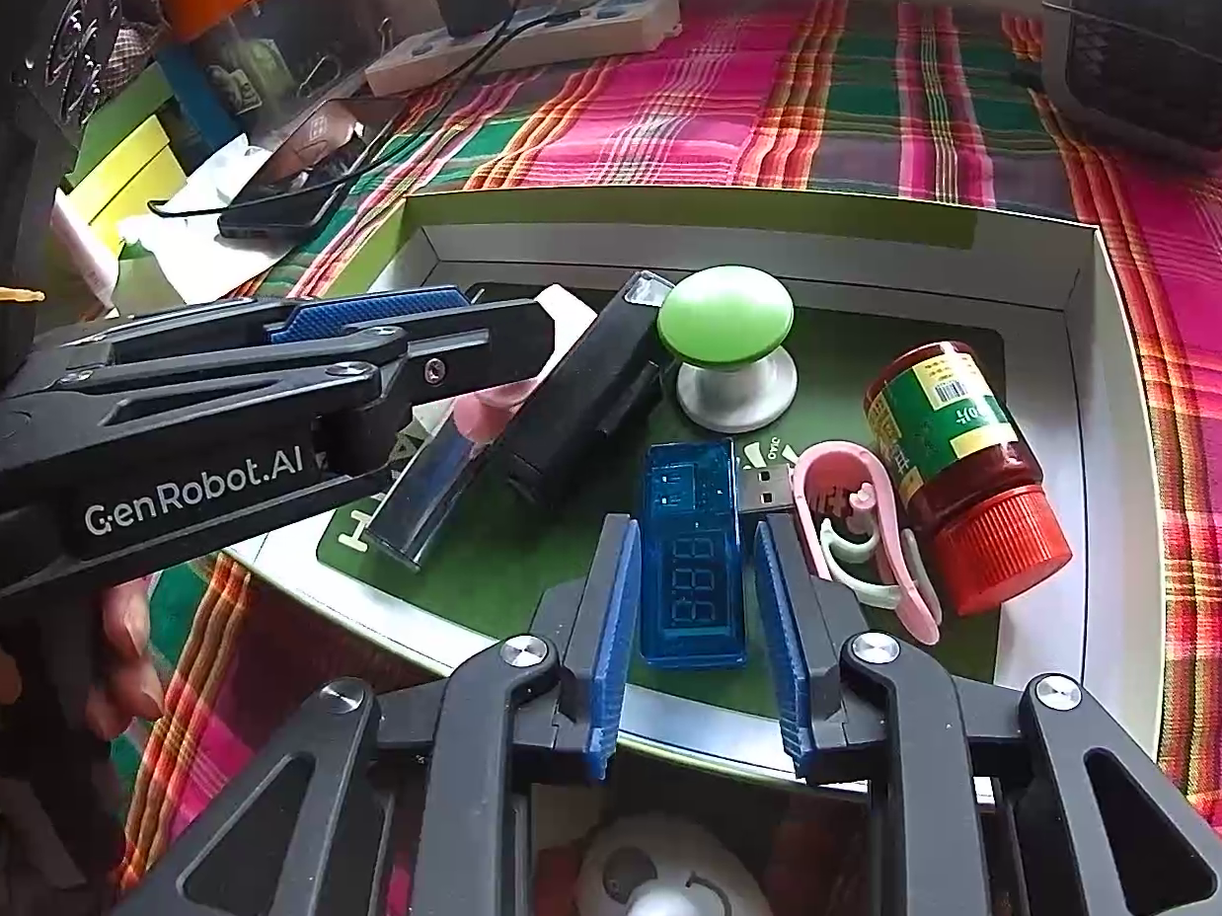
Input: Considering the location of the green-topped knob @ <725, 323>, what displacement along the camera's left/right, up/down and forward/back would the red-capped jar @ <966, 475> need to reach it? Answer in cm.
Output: left: 4.7, up: 3.3, forward: 3.3
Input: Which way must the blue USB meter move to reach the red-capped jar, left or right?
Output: right
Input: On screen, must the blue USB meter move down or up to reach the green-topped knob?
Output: up
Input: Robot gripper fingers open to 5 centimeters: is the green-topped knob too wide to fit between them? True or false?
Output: false
